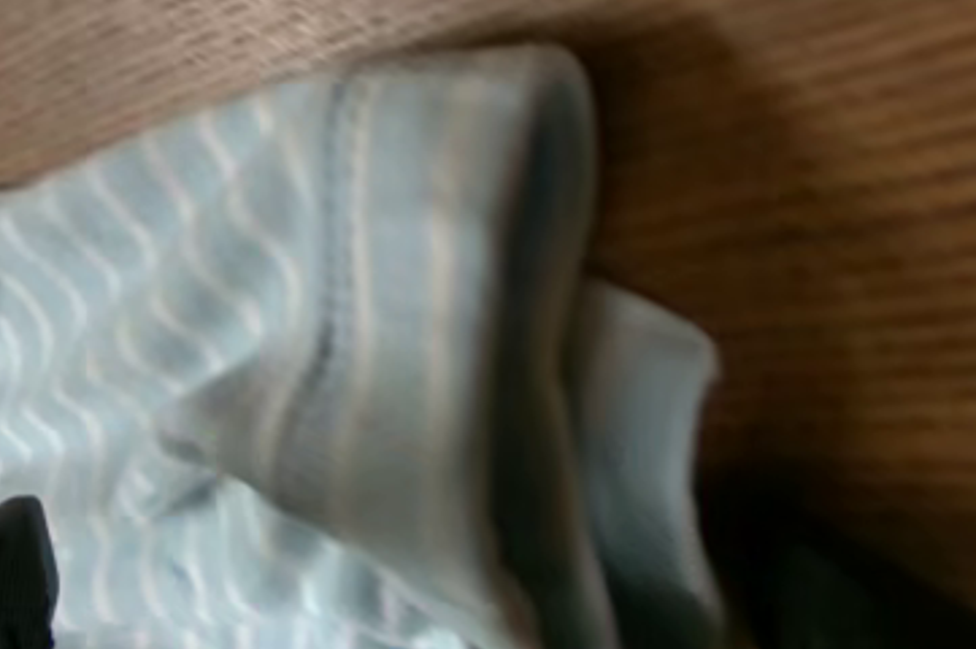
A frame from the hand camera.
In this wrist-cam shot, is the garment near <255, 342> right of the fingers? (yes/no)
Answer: No
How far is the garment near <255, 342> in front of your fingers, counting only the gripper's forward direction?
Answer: 26 mm
